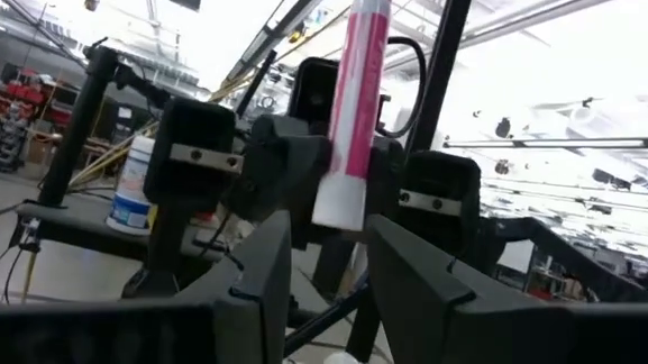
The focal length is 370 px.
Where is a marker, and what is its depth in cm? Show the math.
Pixel: (337, 212)
Endpoints: (336, 89), (378, 96)
Apparent size = √((378 - 336)² + (96 - 89)²) = 43 px
Real size ≈ 1.6 cm
Distance from the camera = focal length · real size / apparent size = 370 · 1.6 / 43 = 13.8 cm
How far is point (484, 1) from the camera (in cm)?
290.0
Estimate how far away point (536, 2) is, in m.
2.545
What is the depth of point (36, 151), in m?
4.374
